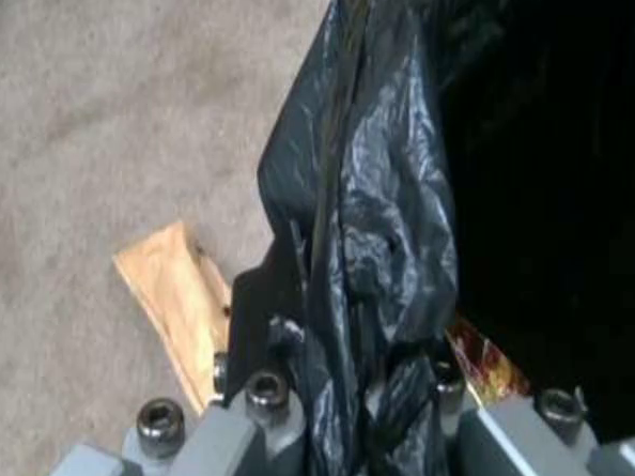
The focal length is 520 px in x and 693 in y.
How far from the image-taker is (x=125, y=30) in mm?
640

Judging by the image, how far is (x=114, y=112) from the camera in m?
0.573

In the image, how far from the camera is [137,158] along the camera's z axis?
0.543 meters

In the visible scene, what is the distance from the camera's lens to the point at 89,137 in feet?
1.822

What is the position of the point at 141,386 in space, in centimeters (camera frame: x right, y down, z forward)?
(-15.1, 9.6, 42.6)

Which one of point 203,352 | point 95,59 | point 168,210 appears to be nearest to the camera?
point 203,352

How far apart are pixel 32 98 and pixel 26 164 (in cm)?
8.0

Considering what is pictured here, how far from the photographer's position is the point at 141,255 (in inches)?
17.01

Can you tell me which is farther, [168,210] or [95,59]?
[95,59]

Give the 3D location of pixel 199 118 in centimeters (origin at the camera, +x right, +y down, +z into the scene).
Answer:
(-13.3, -10.0, 57.0)

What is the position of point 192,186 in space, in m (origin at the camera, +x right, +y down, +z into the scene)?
(-0.129, -0.040, 0.525)

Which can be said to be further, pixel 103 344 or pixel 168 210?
pixel 168 210

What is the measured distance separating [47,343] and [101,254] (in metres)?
0.083

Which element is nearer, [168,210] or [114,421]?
[114,421]

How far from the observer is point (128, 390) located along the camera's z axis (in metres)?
0.424

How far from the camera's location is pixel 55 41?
2.071 ft

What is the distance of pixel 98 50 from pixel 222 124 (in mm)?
196

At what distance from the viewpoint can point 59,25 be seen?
644 mm

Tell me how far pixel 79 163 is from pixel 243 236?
0.660 ft

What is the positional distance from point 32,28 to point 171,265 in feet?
1.324

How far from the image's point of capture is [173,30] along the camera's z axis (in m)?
0.639

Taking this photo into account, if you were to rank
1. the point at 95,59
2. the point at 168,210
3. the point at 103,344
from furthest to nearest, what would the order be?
the point at 95,59
the point at 168,210
the point at 103,344

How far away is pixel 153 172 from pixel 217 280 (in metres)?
0.162
